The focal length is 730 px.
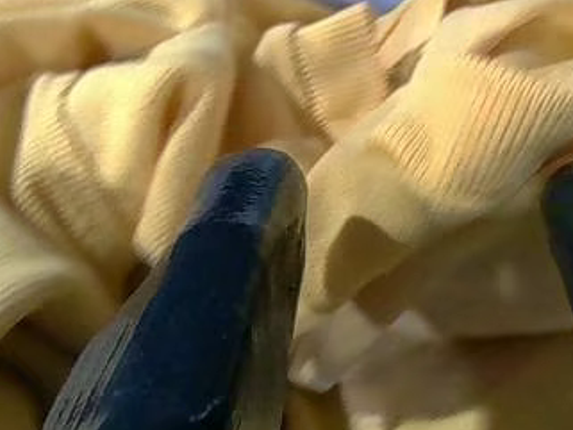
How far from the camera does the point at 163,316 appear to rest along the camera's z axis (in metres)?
0.068

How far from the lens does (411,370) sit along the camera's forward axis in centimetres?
14.4

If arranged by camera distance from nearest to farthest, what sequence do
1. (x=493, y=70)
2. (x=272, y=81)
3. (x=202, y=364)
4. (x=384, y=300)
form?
(x=202, y=364) → (x=493, y=70) → (x=384, y=300) → (x=272, y=81)

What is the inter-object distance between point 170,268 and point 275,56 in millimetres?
92

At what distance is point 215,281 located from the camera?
0.070 m

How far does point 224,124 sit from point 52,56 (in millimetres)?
42

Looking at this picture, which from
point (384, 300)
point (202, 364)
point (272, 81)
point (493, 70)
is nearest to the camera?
point (202, 364)

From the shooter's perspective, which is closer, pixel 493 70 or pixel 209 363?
pixel 209 363

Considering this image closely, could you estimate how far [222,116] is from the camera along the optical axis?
5.28 inches

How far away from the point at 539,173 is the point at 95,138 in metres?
0.076

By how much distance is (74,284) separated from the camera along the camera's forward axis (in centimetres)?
11.2

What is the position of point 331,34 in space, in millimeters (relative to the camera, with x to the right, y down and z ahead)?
(10, -39, 155)

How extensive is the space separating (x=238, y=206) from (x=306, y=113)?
0.077 m

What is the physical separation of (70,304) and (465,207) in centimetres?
6.0

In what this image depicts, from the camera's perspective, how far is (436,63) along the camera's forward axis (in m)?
0.100

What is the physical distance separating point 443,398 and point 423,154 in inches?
2.40

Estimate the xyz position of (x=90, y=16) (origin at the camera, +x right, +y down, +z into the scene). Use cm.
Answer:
(-4.1, -4.2, 15.9)

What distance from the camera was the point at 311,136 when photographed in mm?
158

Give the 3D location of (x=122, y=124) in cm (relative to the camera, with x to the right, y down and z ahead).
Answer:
(-2.8, -1.6, 12.8)

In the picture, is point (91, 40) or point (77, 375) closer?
point (77, 375)

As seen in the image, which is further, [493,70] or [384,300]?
[384,300]

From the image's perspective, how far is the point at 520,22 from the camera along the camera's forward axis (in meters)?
0.136

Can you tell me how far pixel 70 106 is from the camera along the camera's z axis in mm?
135
